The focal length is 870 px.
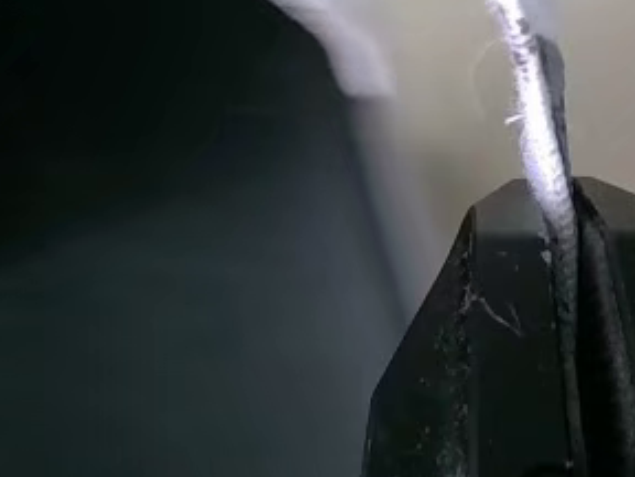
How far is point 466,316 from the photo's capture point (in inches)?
2.69

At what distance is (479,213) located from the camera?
0.08 metres

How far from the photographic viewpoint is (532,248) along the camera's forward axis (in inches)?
2.85

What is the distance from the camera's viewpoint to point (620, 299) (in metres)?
0.07

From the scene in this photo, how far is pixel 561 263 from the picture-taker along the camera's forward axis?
3.07 inches

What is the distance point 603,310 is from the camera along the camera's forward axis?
0.07m

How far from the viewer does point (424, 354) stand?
69 mm

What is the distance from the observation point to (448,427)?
0.06m

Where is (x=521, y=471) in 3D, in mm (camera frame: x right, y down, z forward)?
(13, 15, 57)

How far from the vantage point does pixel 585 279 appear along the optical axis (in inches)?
2.99

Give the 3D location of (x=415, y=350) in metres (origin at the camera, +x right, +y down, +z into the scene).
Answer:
(0.008, 0.009, 0.070)

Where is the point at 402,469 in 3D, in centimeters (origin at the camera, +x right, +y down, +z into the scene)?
(0.6, 1.6, 6.1)
